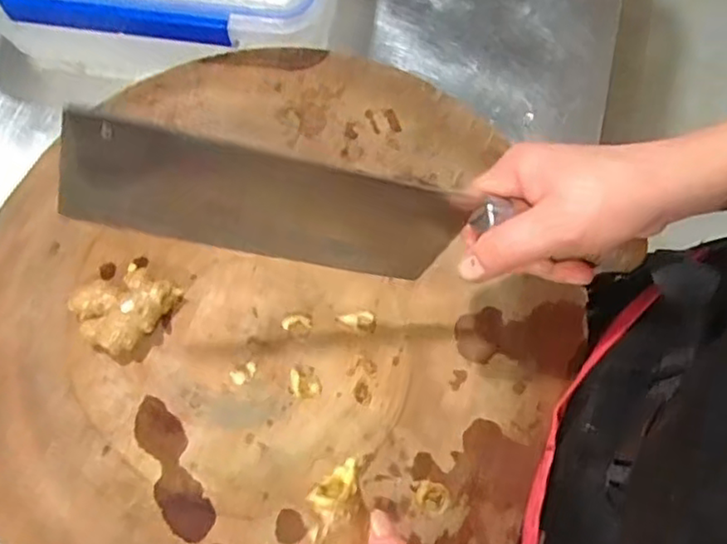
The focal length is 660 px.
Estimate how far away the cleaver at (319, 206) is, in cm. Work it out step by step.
Edges: (60, 122), (511, 218)
Physical size ≈ 24.9 cm
Apparent size = √((511 − 60)² + (218 − 122)²) = 461 px
Distance from the camera = focal length × physical size / apparent size = 660 × 24.9 / 461 = 35.6 cm
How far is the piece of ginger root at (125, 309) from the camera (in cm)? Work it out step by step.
Edges: (99, 349), (169, 280)
Physical size ≈ 6.8 cm
Apparent size = √((169 − 99)² + (349 − 280)²) = 98 px
Distance from the camera = focal length × physical size / apparent size = 660 × 6.8 / 98 = 45.8 cm
